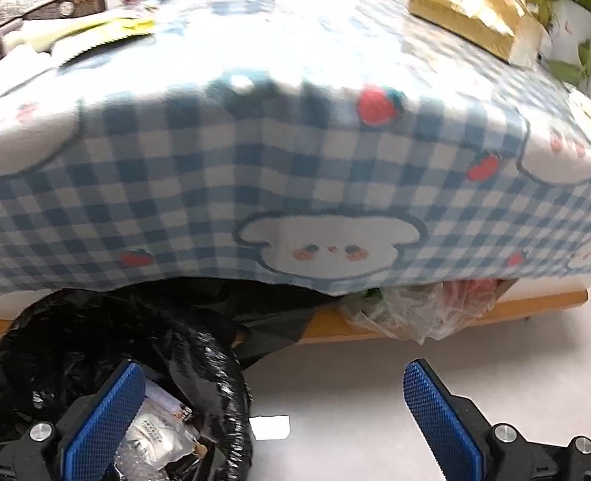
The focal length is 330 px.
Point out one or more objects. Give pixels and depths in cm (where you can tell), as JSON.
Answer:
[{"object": "clear plastic bag", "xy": [417, 311]}, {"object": "bin", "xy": [216, 353], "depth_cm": 24.9}, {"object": "yellow parcel", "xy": [464, 3]}]

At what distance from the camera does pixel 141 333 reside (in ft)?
0.966

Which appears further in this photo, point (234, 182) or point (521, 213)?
point (521, 213)

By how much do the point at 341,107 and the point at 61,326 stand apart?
32.2 cm

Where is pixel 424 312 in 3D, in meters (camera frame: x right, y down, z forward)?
(0.139, 0.073, 0.323)

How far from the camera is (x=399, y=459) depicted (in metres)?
0.422

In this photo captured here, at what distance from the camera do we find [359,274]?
0.242 metres

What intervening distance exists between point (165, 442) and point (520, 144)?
0.485 meters

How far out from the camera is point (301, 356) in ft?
1.704

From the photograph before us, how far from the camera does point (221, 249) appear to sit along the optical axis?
8.75 inches

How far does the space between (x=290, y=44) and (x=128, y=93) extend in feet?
0.311

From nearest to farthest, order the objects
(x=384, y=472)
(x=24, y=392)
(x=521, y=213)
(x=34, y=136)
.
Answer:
(x=34, y=136), (x=521, y=213), (x=24, y=392), (x=384, y=472)

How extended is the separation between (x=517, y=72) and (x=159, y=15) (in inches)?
13.97

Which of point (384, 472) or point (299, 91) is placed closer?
point (299, 91)

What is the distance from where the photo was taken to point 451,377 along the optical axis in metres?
0.513

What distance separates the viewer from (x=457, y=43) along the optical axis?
0.859 feet

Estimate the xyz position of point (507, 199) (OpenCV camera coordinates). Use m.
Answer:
(0.146, -0.032, 0.190)

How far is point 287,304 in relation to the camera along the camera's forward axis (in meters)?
0.335
